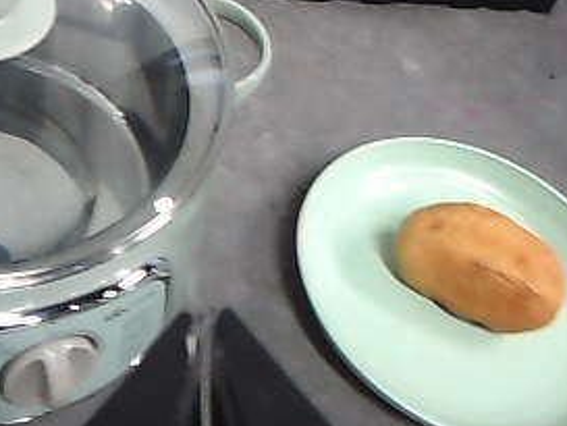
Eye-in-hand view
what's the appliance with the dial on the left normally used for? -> It looks like a slow cooker, used for cooking food slowly with steady heat.
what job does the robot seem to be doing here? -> It seems to be moving the brown potato-like item between the plate and the pot, though the direction isn't clear.
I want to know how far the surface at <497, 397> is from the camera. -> about 0.532m
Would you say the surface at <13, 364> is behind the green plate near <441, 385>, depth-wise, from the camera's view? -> no
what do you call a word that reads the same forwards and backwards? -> It's called a palindrome, like "level".
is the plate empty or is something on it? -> It's not empty, there's one brown oval food item on it.
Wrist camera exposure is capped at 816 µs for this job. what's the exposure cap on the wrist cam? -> 816 µs
